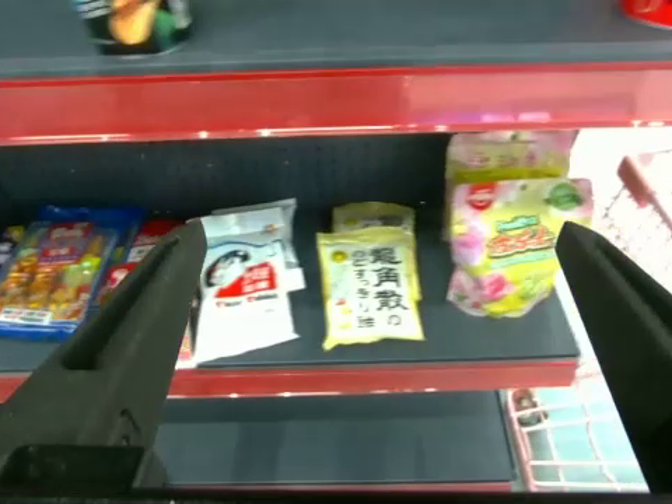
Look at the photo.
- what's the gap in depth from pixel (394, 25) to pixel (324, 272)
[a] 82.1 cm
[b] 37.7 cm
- [b] 37.7 cm
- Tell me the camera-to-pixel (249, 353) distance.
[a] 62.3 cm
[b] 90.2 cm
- [a] 62.3 cm
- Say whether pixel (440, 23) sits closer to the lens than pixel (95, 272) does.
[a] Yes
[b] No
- [a] Yes
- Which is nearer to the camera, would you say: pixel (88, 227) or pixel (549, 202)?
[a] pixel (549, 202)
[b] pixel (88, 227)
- [a] pixel (549, 202)
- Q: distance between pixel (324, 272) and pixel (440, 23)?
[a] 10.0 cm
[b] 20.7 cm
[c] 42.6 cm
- [c] 42.6 cm
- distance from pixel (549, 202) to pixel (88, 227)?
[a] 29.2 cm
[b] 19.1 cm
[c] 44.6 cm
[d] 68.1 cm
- [d] 68.1 cm
